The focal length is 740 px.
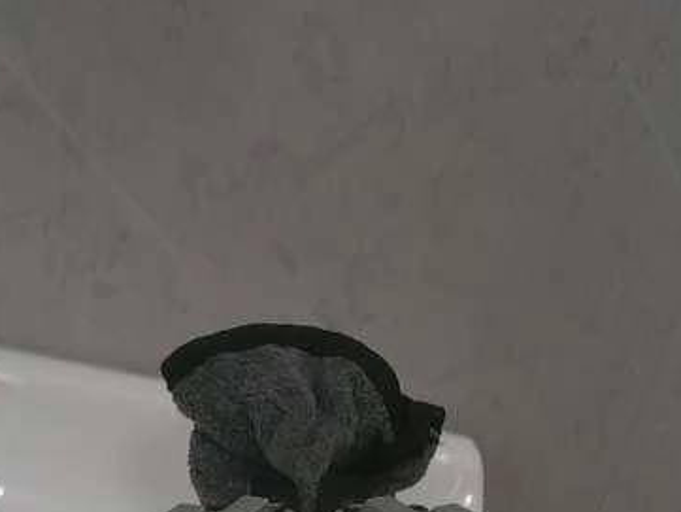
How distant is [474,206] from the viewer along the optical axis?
1.032ft

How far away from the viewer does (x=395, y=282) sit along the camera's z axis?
320mm

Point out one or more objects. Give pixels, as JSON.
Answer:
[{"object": "towel", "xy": [297, 416]}]

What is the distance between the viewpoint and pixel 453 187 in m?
0.31

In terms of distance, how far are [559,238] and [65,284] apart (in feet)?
0.69

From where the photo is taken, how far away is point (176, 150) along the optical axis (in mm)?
295

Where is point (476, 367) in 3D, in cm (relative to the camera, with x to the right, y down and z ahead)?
(6.1, 5.0, 33.5)

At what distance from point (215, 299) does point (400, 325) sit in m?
0.08

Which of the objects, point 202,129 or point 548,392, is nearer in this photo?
point 202,129

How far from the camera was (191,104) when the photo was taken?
11.46 inches

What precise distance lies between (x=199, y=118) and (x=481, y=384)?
17.1 cm

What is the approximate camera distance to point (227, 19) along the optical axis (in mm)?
284

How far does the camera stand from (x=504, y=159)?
0.31 m

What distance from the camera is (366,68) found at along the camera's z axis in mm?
295

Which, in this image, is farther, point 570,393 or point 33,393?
point 570,393

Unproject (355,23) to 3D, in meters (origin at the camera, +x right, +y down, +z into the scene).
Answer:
(0.005, -0.088, 0.289)

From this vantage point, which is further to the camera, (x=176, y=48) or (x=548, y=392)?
(x=548, y=392)

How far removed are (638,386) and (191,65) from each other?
0.796ft
